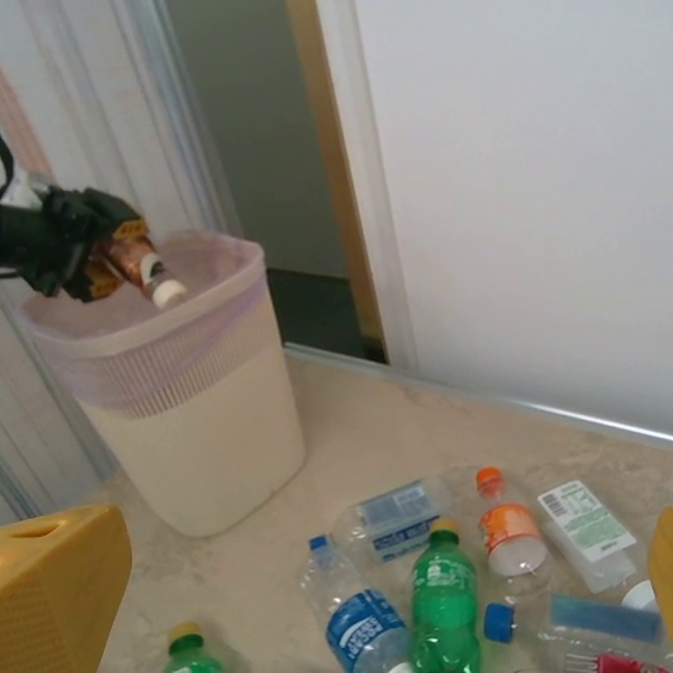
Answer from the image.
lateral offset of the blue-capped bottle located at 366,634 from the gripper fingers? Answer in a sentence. The left/right displacement of the blue-capped bottle located at 366,634 relative to the tool tip is 18 mm to the left.
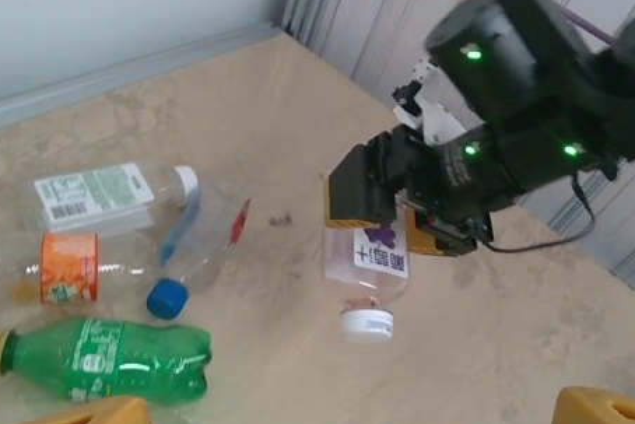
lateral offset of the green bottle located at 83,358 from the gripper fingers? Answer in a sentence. The left/right displacement of the green bottle located at 83,358 relative to the tool tip is 184 mm to the left.
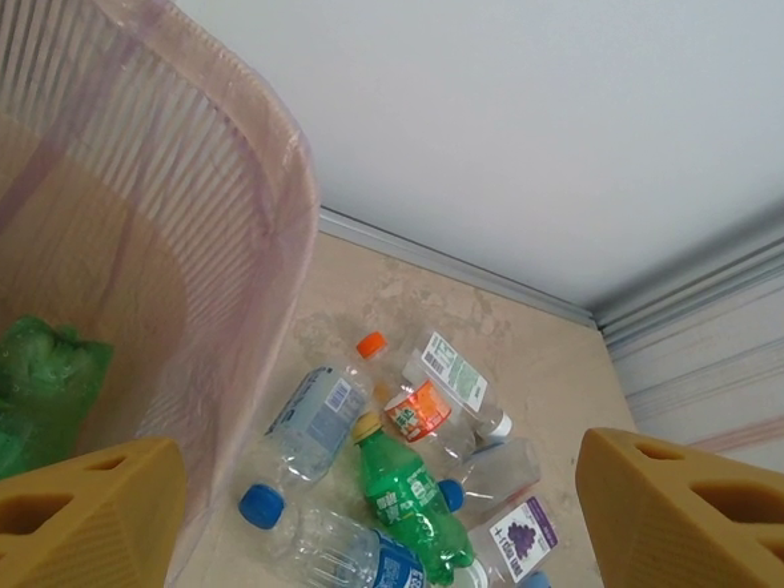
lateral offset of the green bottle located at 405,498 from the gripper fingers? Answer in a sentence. The left/right displacement of the green bottle located at 405,498 relative to the tool tip is 27 mm to the right.
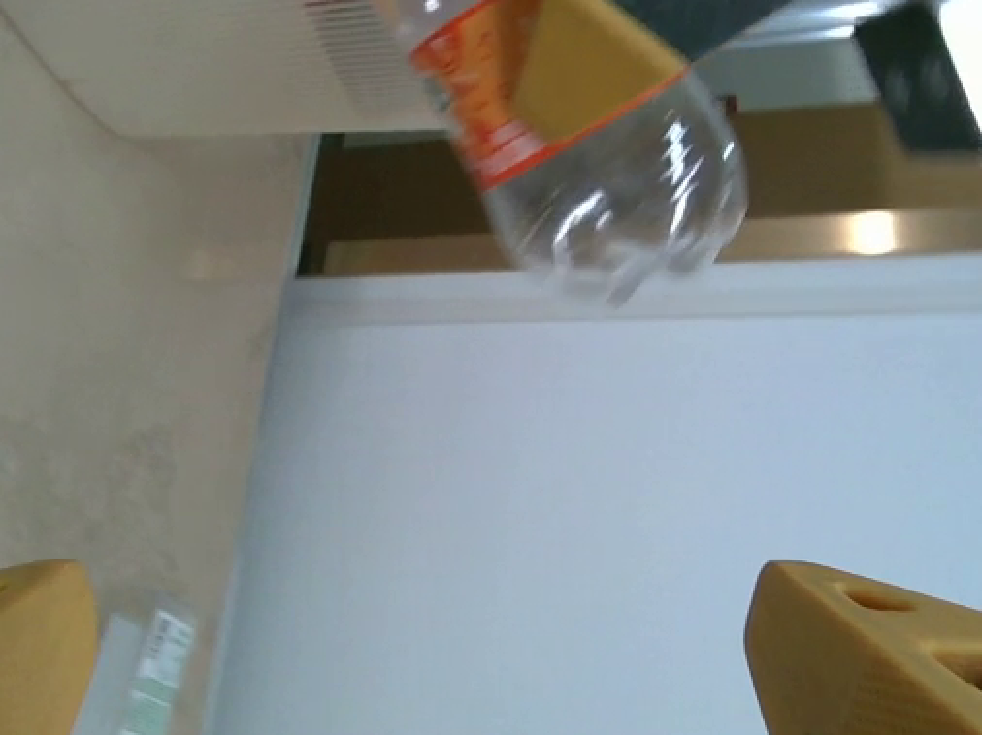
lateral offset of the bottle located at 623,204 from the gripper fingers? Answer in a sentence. The left/right displacement of the bottle located at 623,204 relative to the tool tip is 52 mm to the right.
